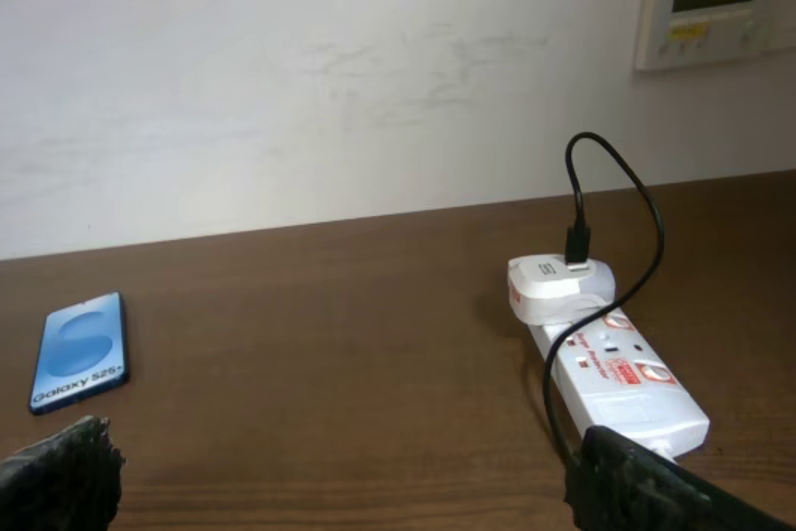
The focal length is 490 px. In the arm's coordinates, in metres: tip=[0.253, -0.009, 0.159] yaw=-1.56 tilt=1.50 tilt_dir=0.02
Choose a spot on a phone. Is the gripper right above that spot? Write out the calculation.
Phone: pixel (80, 366)
Spot straight below the gripper: below the image
Gap right in the image ≈ -0.252 m
Gap up in the image ≈ 0.249 m
Image right, in the arm's axes = (cos(yaw), sin(yaw)) = (cos(-1.56), sin(-1.56)) = (0.011, -1.000)
Image up, in the arm's axes = (-sin(yaw), cos(yaw)) = (1.000, 0.011)
Move = gap right × image right + gap up × image up = -0.252 × (0.011, -1.000) + 0.249 × (1.000, 0.011) = (0.246, 0.255) m
New position = tip + move = (0.253, -0.009) + (0.246, 0.255) = (0.499, 0.246) m
Distance to move = √(0.246² + 0.255²) = 0.354 m
Lined up (within 0.02 m)? 0.354 ≥ 0.02, so no
